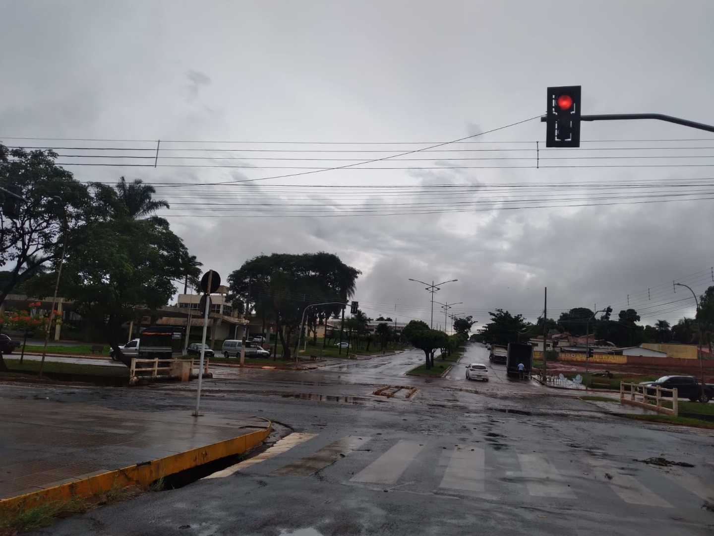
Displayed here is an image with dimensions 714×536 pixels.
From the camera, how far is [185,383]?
25.1 meters

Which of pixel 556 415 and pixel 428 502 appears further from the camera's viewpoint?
pixel 556 415

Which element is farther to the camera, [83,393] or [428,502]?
[83,393]

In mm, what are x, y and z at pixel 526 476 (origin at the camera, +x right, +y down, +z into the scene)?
(2625, 3223, 8422)

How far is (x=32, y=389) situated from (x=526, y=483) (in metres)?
16.9

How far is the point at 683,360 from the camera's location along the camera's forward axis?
68.9 meters

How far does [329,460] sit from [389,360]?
6321 cm

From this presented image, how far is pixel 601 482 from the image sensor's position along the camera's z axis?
8.34 metres

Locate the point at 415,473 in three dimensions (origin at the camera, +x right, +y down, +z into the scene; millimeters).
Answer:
(873, 3079, 8164)

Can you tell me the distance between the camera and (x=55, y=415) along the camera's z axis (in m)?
11.2

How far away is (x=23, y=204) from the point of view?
82.8 feet

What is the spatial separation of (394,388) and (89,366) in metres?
18.0

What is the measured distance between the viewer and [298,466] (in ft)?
27.2

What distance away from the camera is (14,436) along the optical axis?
337 inches

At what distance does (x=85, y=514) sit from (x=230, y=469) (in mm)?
2700

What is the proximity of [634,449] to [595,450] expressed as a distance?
1.30 meters

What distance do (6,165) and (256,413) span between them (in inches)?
744

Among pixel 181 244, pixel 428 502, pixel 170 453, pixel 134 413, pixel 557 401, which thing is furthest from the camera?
pixel 181 244

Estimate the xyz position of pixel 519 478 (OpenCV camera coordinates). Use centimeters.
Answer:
(246, 318, 824)

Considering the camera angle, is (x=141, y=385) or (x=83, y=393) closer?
(x=83, y=393)

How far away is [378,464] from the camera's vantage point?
8.68m

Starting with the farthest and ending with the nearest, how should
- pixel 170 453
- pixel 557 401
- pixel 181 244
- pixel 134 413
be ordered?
1. pixel 181 244
2. pixel 557 401
3. pixel 134 413
4. pixel 170 453

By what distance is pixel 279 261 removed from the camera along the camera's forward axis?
76.9 metres
